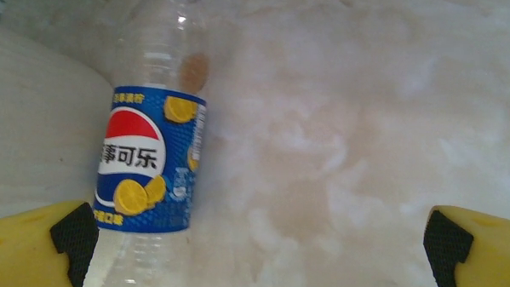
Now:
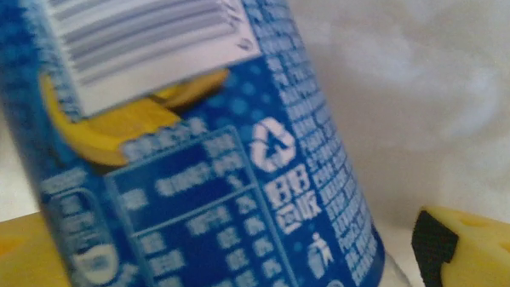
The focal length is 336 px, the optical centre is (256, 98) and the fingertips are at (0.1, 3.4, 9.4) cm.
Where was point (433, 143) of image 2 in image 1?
[320, 175]
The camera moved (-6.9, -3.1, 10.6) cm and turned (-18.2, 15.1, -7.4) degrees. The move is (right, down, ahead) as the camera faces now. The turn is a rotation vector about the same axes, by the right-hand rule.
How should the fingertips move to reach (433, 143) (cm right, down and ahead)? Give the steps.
Match in image 1: (320, 175)
Lens distortion: small
Without the rotation = (320, 175) rotated by (18.2, -15.1, 7.4) degrees = (226, 68)
Parallax in x = 226 - 433 = -207 px
Pixels from centre = 226 - 256 = -30 px
Depth = (focal length · move right - pixels from centre · move ahead) / parallax = (336 · (-6.9) - (-30) · 10.6) / (-207) = (-2318.4 - (-318)) / (-207) = -2000.4 / (-207) = 9.7 cm
Right of the camera = (x - centre x) · depth / focal length = (433 - 256) · 9.7 / 336 = 5.1 cm
Down from the camera = (y - centre y) · depth / focal length = (143 - 98) · 9.7 / 336 = 1.3 cm
Offset = (right, down, depth) - fingertips = (5.1, 1.3, 9.7) - (0.1, 3.4, 9.4) = (5.0, -2.1, 0.3) cm
Between the fingers? no
